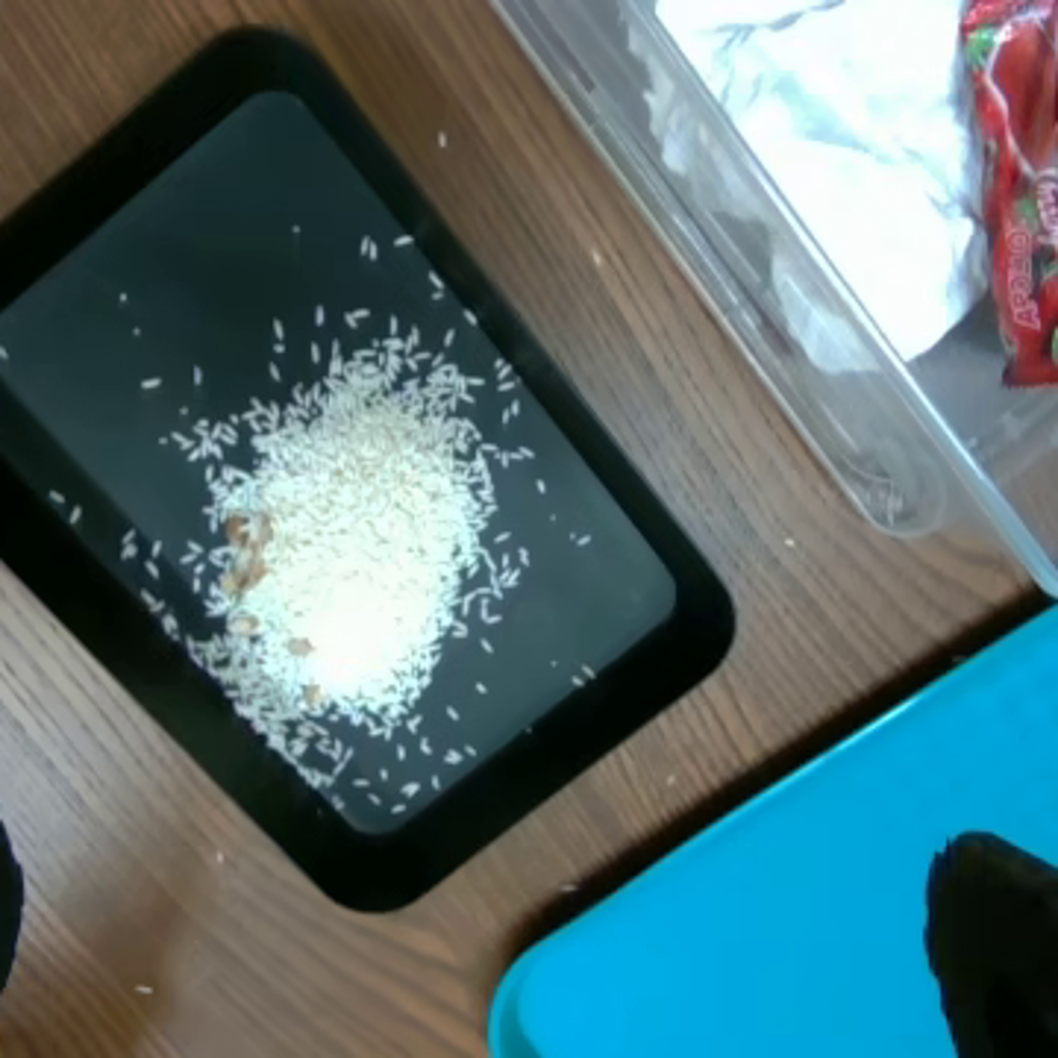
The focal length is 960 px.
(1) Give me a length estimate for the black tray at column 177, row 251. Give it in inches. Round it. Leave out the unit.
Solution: 12
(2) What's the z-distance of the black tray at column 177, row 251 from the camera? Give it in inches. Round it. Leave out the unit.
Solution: 13
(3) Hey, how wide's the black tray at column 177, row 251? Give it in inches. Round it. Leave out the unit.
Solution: 8
